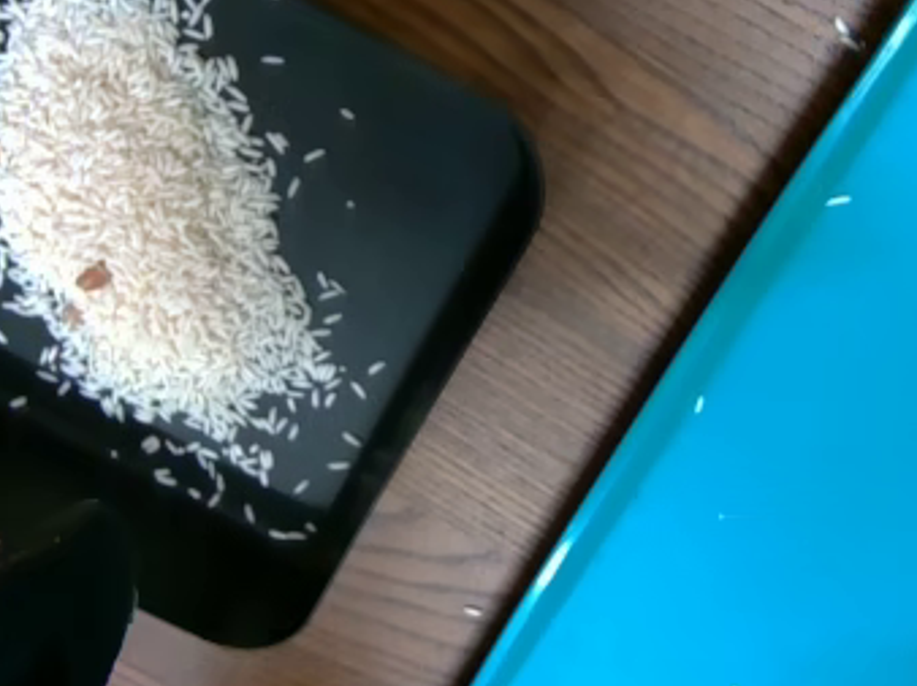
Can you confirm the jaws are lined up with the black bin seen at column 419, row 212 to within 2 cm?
no
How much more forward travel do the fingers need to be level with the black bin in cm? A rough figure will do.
about 17 cm
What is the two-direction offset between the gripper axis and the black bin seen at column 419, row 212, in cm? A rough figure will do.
4 cm to the left and 4 cm down
